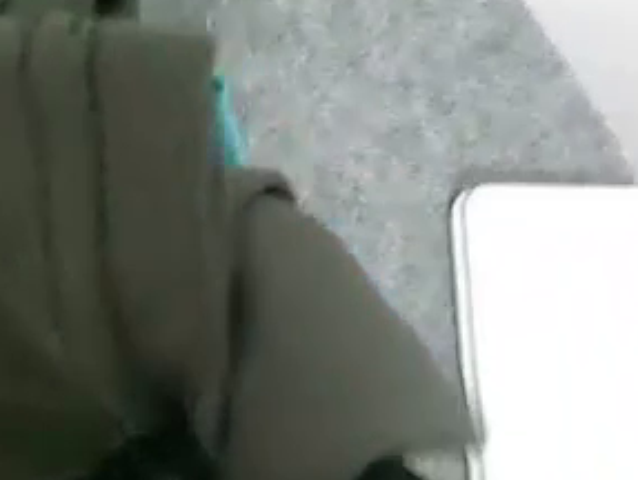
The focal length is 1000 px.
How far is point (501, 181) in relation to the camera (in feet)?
1.024

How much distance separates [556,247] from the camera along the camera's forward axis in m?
0.312

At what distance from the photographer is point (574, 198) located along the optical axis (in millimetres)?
317

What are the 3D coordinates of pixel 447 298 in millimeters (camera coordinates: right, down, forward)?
(38, 18, 297)

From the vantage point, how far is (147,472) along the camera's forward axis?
0.377 ft

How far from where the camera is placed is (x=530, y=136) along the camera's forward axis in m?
0.320

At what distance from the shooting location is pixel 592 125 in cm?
33.1

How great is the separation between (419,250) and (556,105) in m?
0.072

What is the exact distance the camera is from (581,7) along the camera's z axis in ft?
1.251

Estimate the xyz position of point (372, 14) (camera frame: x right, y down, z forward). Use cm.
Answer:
(1.6, -6.7, 30.5)

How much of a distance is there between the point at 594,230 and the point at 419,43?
0.264 feet

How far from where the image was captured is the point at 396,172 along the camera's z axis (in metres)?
0.298

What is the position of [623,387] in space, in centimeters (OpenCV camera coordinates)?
(9.5, 4.6, 31.3)

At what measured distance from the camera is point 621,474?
1.006 feet
